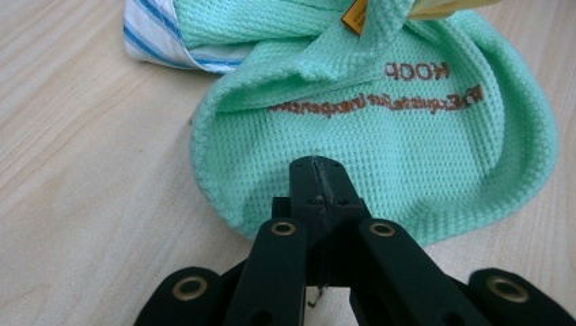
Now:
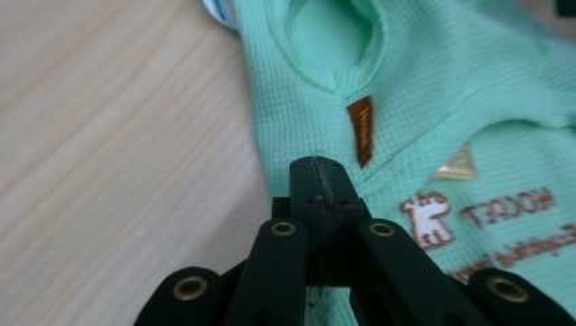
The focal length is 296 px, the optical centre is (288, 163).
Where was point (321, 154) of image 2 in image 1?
moved
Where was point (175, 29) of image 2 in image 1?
out of view
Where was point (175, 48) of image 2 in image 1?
out of view
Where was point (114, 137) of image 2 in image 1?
out of view
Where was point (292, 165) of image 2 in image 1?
on the gripper
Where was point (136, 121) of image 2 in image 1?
out of view
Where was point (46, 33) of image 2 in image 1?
out of view
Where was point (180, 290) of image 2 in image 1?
on the gripper
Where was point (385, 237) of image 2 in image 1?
on the gripper
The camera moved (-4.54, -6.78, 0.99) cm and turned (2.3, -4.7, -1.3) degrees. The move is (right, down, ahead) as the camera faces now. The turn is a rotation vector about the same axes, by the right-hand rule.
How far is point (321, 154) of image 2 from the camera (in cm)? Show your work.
In image 1: it moved, so can't triangulate
Depth by eye ~ 10.1 cm
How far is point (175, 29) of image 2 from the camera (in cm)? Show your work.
In image 1: out of view, so can't triangulate
Depth by eye ~ 15.7 cm
